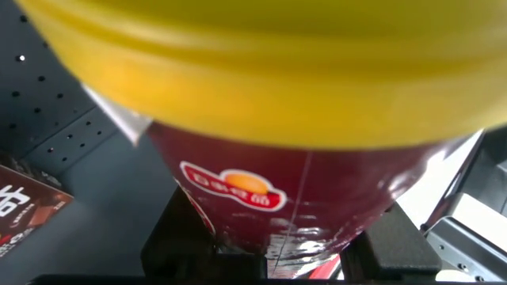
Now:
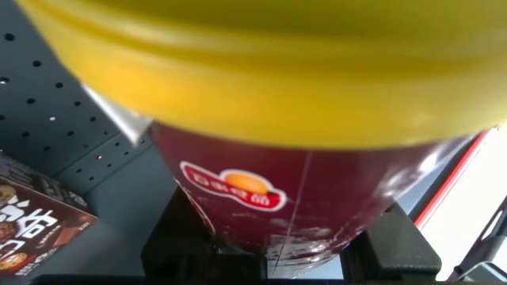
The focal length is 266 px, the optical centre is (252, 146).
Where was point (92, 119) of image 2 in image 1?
[59, 96]
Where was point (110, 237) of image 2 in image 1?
[87, 214]
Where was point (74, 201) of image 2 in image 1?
[47, 180]
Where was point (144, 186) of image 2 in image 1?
[120, 164]
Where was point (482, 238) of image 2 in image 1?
[445, 196]
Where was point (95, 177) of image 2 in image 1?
[68, 158]
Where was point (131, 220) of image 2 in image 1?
[108, 197]
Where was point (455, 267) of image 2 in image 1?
[422, 225]
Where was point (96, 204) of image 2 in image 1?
[71, 184]
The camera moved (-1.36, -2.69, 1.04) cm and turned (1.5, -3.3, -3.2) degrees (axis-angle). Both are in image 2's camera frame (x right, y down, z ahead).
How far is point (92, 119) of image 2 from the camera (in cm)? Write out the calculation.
In image 1: (59, 96)
Lens distortion: small
With the camera's turn undone = (59, 96) rotated by (-1.5, 3.3, 3.2) degrees = (85, 95)
Parallax in y = 95 − 119 = -24 px
Pixels from centre = 95 − 146 = -51 px
Depth = (focal length × move down − pixels from centre × move ahead) ÷ parallax = (266 × (-2.69) − (-51) × 1.04) ÷ (-24) = (-715.54 − (-53.04)) ÷ (-24) = -662.5 ÷ (-24) = 27.6 cm
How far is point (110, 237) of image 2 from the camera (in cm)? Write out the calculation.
In image 1: (87, 214)
Lens distortion: small
With the camera's turn undone = (87, 214) rotated by (-1.5, 3.3, 3.2) degrees = (103, 210)
Parallax in y = 210 − 237 = -27 px
Pixels from centre = 210 − 146 = 64 px
Depth = (focal length × move down − pixels from centre × move ahead) ÷ parallax = (266 × (-2.69) − 64 × 1.04) ÷ (-27) = (-715.54 − 66.56) ÷ (-27) = -782.1 ÷ (-27) = 29.0 cm
